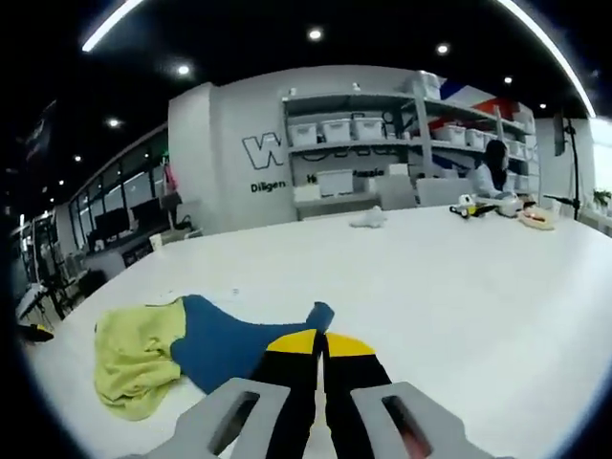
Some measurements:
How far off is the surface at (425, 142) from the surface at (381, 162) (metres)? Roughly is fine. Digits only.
0.7

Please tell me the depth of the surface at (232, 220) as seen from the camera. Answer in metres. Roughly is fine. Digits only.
2.6

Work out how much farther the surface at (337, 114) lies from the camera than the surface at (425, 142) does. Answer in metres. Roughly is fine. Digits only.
0.5

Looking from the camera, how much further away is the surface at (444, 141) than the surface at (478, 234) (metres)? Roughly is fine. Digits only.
1.5

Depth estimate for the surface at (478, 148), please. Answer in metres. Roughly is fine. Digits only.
1.8

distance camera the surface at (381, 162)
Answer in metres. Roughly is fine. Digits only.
2.4

